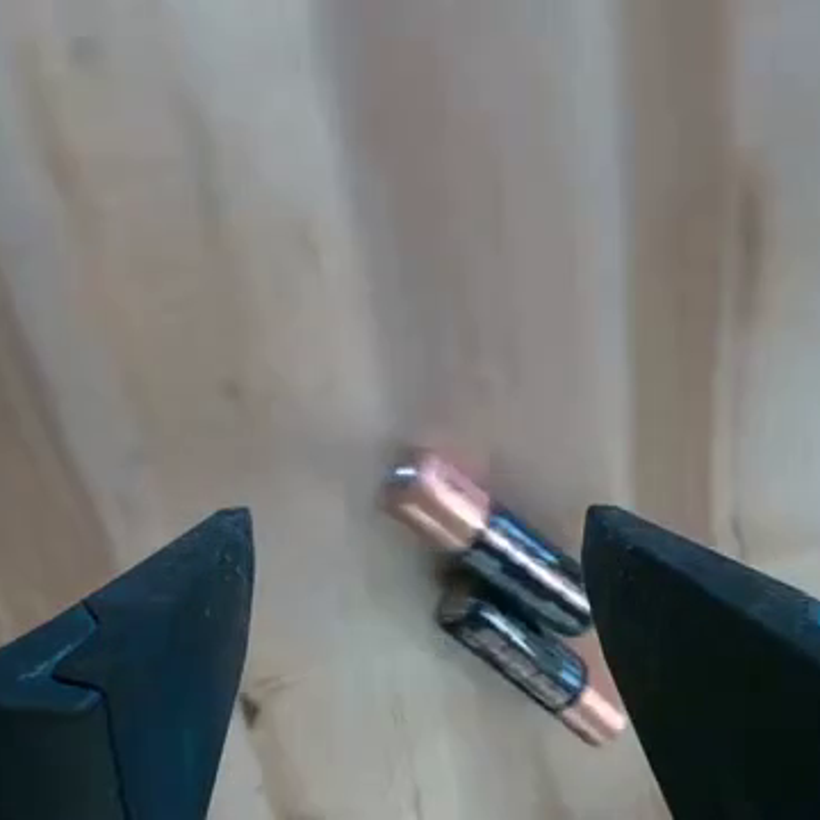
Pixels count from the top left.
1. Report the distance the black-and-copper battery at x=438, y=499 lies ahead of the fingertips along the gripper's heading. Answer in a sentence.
Counting only the direction the gripper points, the black-and-copper battery at x=438, y=499 is ahead of the jaw tips by 32 millimeters.
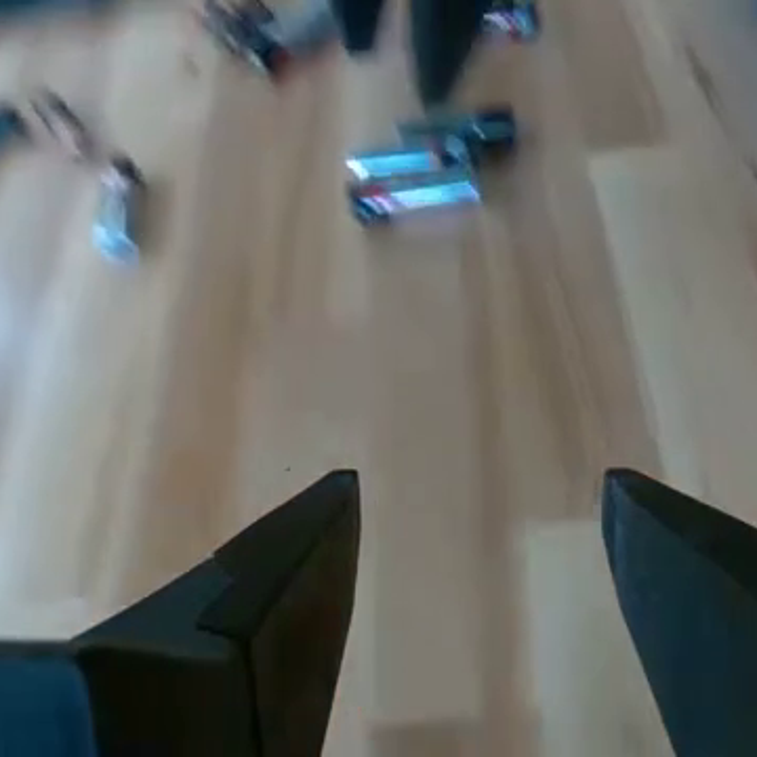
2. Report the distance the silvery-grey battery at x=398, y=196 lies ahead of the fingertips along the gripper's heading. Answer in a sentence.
Counting only the direction the gripper points, the silvery-grey battery at x=398, y=196 is ahead of the jaw tips by 172 millimeters.
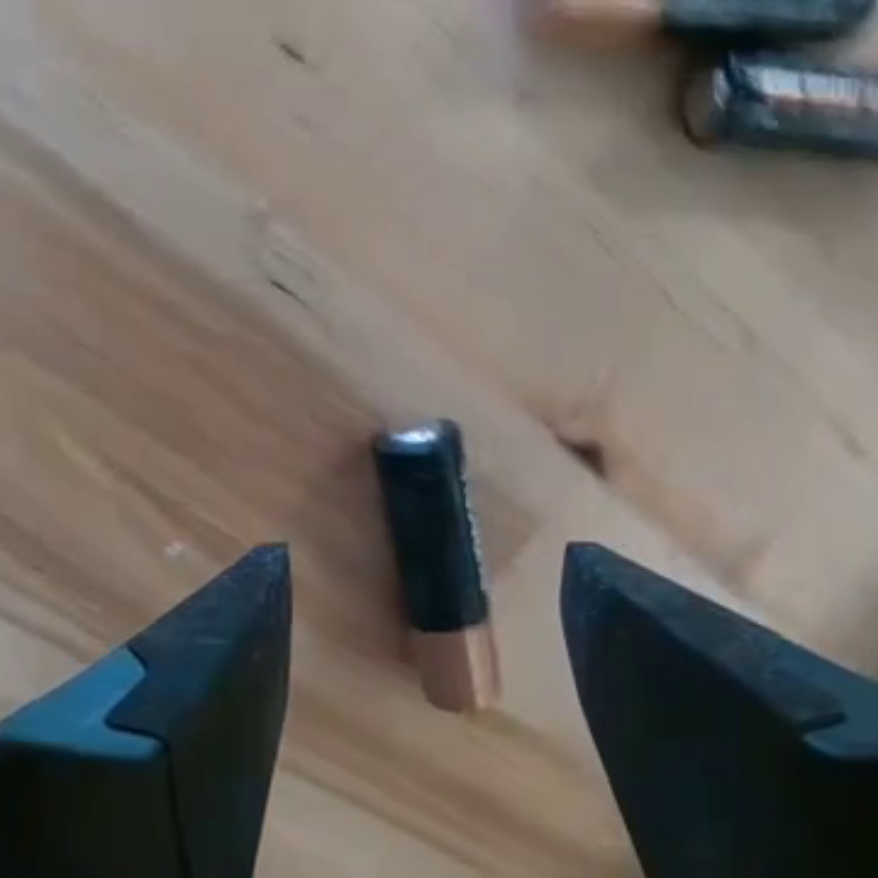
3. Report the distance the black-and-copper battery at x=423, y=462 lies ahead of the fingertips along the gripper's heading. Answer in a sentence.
Counting only the direction the gripper points, the black-and-copper battery at x=423, y=462 is ahead of the jaw tips by 20 millimeters.
